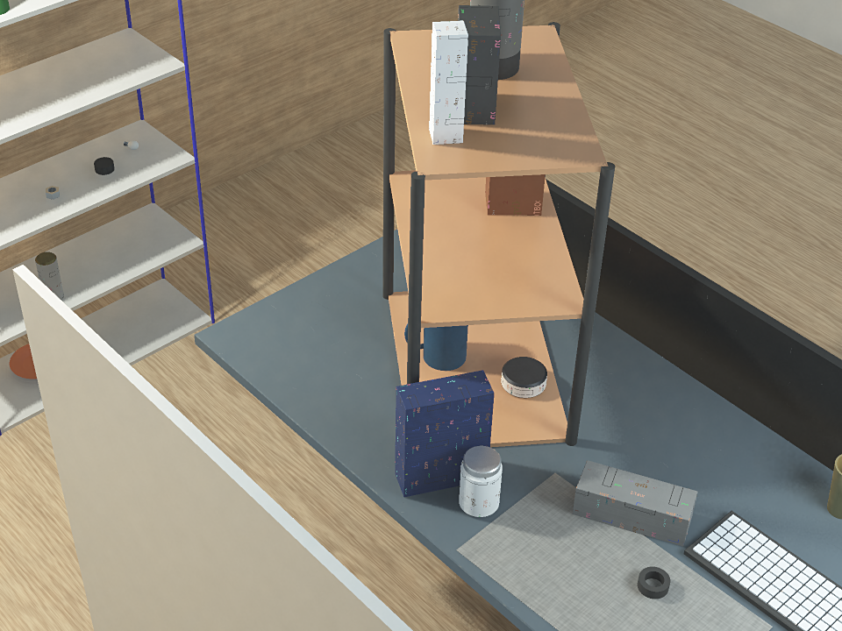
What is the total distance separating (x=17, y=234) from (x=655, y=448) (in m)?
1.673

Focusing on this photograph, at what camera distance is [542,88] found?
7.342ft

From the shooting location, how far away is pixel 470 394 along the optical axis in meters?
2.244

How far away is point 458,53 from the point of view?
200.3 cm

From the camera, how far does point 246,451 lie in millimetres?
3515

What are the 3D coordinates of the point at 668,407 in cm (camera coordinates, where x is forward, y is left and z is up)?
(253.7, -46.4, -17.3)

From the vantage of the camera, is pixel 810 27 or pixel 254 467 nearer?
pixel 254 467

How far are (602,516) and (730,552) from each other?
0.218 m

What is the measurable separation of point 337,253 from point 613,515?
201.4 cm

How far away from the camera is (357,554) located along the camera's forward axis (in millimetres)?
3266

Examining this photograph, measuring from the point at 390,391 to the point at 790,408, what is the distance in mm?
747

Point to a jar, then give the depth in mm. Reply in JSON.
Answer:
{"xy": [480, 481], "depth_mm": 2260}

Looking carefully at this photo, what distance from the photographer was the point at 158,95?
13.272 feet

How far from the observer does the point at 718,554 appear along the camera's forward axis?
7.402 ft

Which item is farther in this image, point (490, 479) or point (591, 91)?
point (591, 91)

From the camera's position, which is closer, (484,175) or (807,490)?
(484,175)

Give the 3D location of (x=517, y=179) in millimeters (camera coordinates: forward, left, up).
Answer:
(2415, -171, 243)

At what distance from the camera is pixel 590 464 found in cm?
233.0
